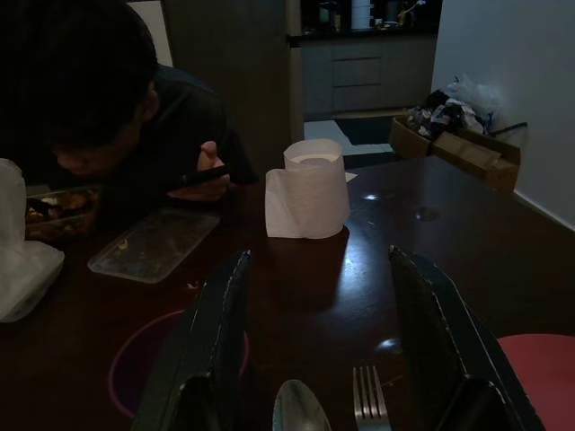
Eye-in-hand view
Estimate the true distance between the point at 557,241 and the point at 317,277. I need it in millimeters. Close to 306 mm.
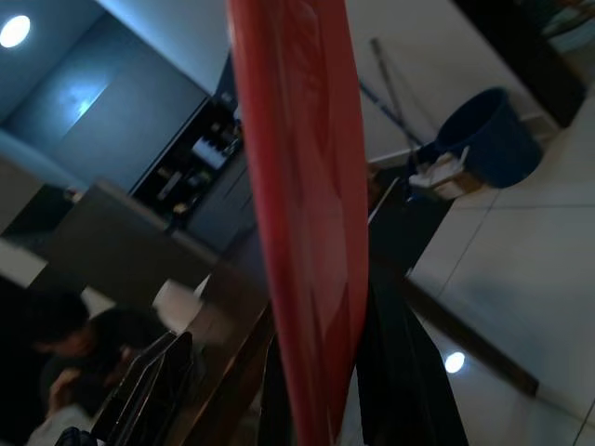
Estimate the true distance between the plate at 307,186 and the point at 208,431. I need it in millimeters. Close to 602 mm.
